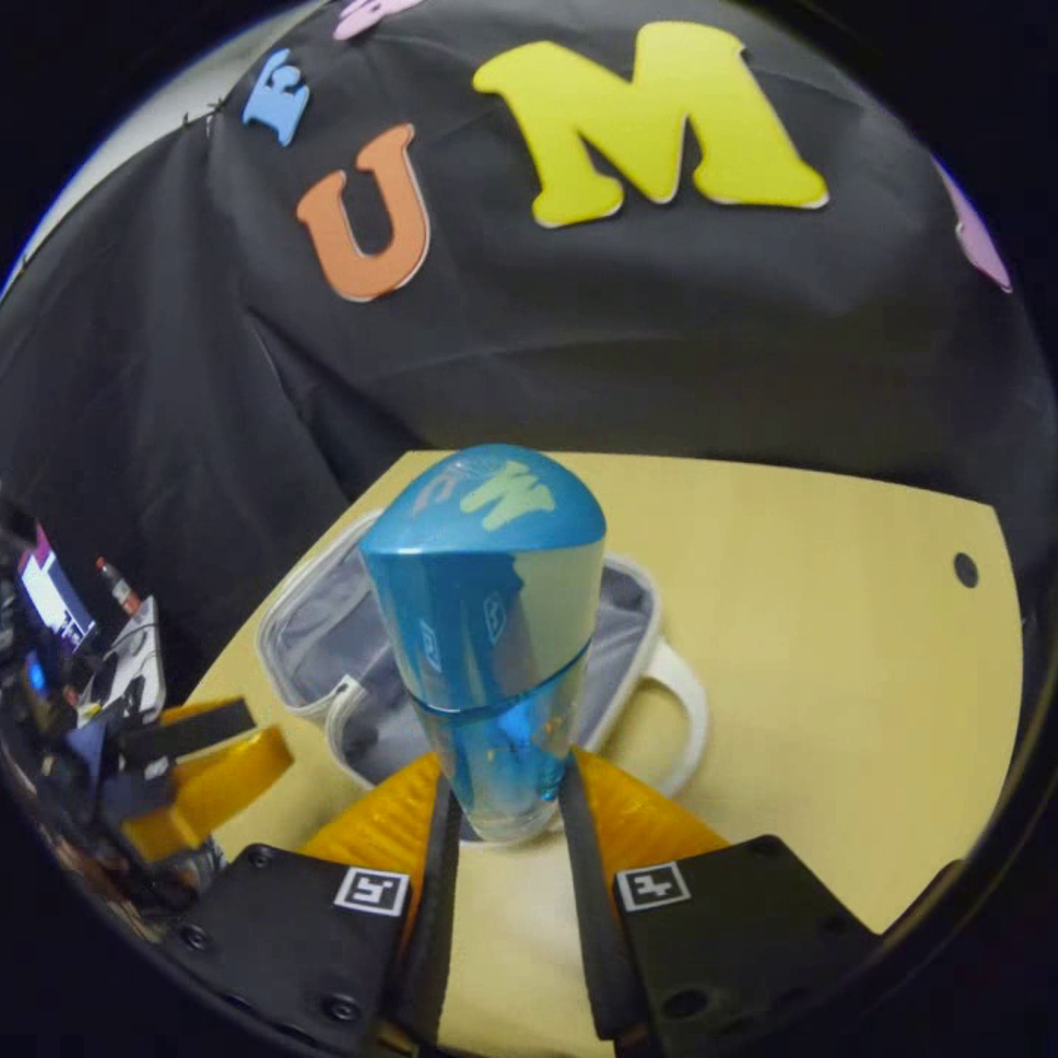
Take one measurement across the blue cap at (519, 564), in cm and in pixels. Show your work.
Real size ~ 3.6 cm
Edges: (383, 610), (603, 536)
Apparent size = sqrt((603 - 383)**2 + (610 - 536)**2) = 232 px
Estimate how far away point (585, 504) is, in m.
0.075
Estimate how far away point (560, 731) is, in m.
0.094
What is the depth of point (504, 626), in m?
0.068
